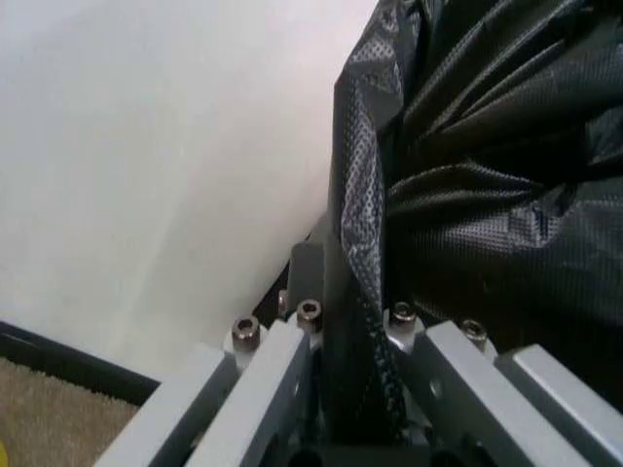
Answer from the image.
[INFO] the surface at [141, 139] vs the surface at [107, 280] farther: surface at [107, 280]
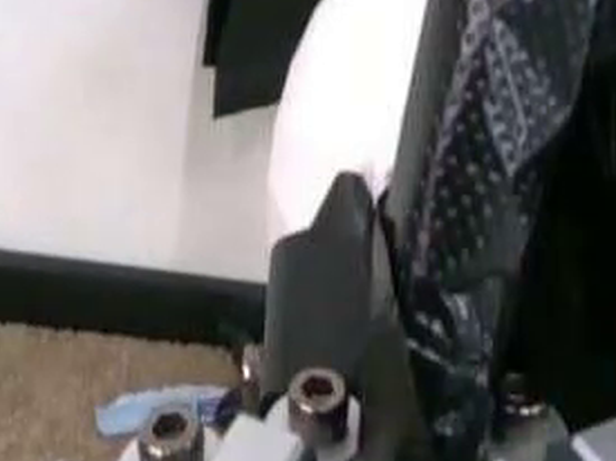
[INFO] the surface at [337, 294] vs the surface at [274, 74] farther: surface at [274, 74]
